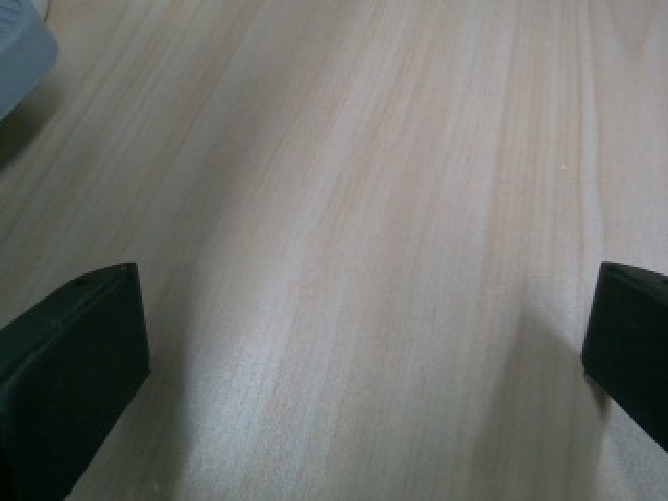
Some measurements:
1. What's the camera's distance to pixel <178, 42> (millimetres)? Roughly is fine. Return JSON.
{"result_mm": 141}
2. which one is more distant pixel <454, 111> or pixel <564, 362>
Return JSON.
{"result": "pixel <454, 111>"}
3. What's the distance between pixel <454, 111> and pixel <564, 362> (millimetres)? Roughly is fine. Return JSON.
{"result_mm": 73}
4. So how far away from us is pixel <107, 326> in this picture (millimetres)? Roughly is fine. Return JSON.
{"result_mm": 73}
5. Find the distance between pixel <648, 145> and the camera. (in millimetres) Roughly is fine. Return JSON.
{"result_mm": 129}
